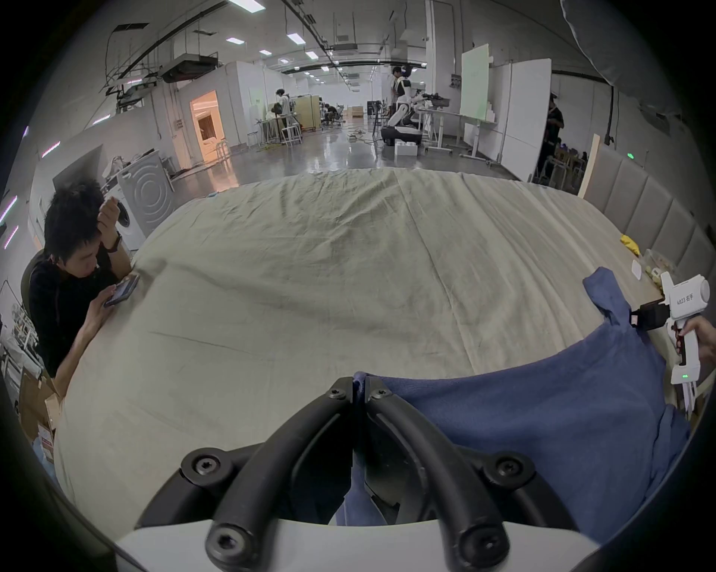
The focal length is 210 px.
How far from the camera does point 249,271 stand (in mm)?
316

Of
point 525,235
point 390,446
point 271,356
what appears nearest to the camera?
point 390,446

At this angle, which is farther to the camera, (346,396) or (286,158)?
(286,158)

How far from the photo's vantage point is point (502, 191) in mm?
538

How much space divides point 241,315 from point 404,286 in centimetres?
22.2

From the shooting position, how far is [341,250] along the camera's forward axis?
1.111 ft

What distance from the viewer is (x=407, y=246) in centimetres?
33.7

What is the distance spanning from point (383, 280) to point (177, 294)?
357 millimetres

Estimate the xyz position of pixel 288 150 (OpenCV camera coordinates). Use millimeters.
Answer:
(-1436, -2814, 3646)

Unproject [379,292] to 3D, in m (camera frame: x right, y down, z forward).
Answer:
(0.028, 0.007, 0.274)

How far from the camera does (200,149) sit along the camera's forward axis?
4268 mm

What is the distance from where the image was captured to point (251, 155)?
3.952m

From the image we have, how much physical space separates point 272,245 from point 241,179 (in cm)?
329.0

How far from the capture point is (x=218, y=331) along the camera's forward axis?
23.9cm

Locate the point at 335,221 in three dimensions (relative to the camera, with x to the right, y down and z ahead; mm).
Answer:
(-44, -131, 405)

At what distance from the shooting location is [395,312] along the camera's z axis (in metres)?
0.249

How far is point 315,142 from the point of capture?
3.894 metres

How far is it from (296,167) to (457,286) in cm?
315.8

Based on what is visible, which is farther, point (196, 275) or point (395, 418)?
point (196, 275)

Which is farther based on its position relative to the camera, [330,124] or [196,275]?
[330,124]

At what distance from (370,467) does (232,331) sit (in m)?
0.232

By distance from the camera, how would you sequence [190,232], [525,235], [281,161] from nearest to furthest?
[525,235]
[190,232]
[281,161]

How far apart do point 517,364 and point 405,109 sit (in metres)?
3.966
